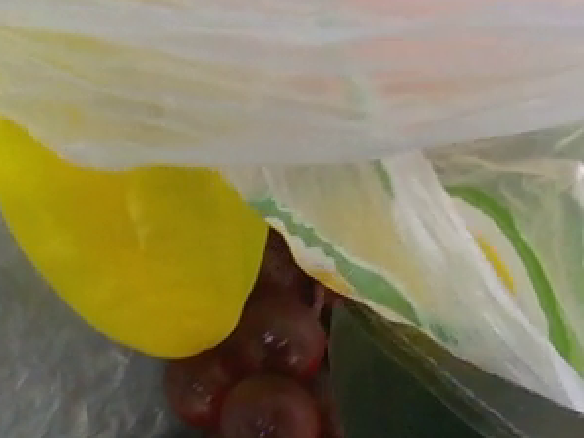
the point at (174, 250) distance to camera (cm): 17
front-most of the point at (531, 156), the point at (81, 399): point at (531, 156)
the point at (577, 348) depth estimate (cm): 16
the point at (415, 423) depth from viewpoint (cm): 11
